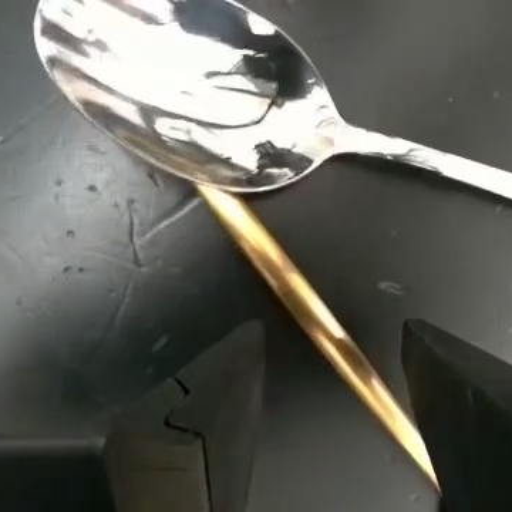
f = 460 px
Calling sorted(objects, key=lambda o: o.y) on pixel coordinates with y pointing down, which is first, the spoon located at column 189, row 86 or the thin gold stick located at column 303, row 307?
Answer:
The spoon.
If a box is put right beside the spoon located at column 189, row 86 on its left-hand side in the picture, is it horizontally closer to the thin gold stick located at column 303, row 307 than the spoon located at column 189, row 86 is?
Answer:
No.
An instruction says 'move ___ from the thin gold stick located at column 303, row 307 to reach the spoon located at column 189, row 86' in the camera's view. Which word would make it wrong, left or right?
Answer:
Right.
